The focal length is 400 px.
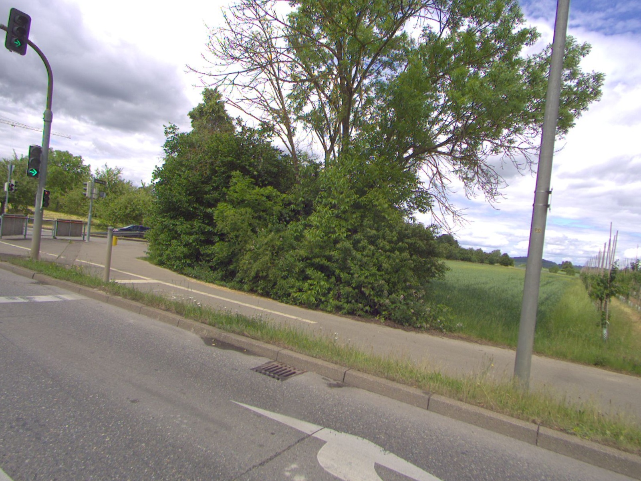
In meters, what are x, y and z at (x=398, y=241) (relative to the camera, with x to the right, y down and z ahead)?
(2.28, 0.03, 11.54)

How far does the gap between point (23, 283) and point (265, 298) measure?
595 centimetres

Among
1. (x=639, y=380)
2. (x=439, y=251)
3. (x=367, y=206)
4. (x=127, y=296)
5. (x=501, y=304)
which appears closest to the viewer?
(x=127, y=296)

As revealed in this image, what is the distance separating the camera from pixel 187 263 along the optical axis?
47.5ft

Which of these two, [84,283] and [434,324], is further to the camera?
[434,324]

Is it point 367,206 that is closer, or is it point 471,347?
point 471,347

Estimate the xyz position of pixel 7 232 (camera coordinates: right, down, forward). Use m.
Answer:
(-13.61, -0.32, 17.35)

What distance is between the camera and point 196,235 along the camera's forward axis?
14587mm

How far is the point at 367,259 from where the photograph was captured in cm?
1111

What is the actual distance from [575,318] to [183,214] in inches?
594

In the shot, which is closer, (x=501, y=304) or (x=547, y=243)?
(x=547, y=243)

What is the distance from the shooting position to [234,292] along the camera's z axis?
12157mm

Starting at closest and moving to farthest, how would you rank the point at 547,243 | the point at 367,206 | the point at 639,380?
the point at 547,243 → the point at 639,380 → the point at 367,206

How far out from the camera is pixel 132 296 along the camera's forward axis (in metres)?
7.25

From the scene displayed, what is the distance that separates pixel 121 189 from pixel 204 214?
127 ft

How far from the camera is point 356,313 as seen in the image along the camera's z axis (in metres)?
11.3

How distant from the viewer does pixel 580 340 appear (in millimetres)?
10540

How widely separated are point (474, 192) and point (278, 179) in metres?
7.68

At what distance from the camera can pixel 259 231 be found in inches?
485

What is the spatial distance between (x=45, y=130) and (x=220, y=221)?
17.1ft

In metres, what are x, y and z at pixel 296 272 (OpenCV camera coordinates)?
(-0.73, 0.92, 11.81)

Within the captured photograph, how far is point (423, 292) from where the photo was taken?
39.0 feet

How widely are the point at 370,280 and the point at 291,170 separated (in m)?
6.44
